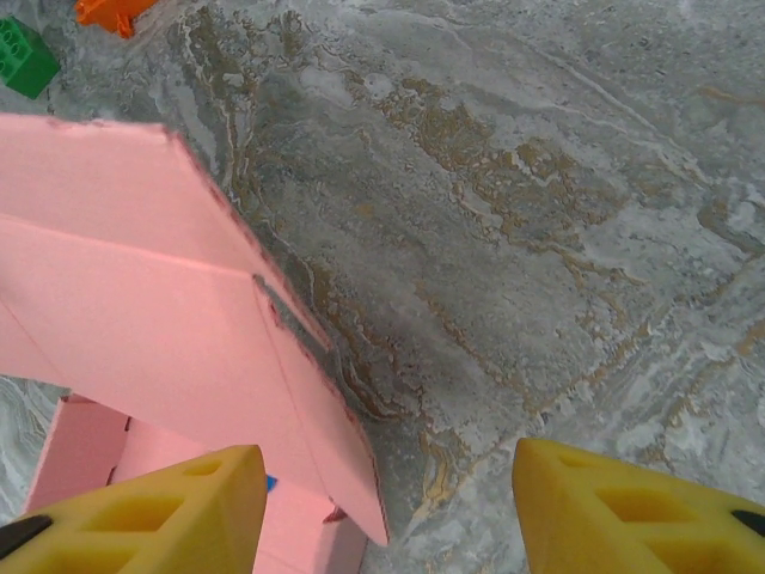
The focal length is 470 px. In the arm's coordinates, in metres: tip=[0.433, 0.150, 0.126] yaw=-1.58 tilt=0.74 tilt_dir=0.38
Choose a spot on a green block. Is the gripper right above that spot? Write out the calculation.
Green block: pixel (24, 54)
Going straight down, the gripper lands at: (475, 428)
Gap right in the picture: about -0.287 m
Gap up in the picture: about 0.245 m
Picture right, in the arm's axes = (cos(yaw), sin(yaw)) = (cos(-1.58), sin(-1.58)) = (-0.009, -1.000)
Picture up, in the arm's axes = (-sin(yaw), cos(yaw)) = (1.000, -0.009)
Move = gap right * picture right + gap up * picture up = -0.287 * (-0.009, -1.000) + 0.245 * (1.000, -0.009) = (0.248, 0.285) m
Target = tip + move = (0.433, 0.150) + (0.248, 0.285) = (0.681, 0.435) m
Length of the move = sqrt(0.248^2 + 0.285^2) = 0.378 m
Lined up (within 0.02 m)? 0.378 >= 0.02, so no
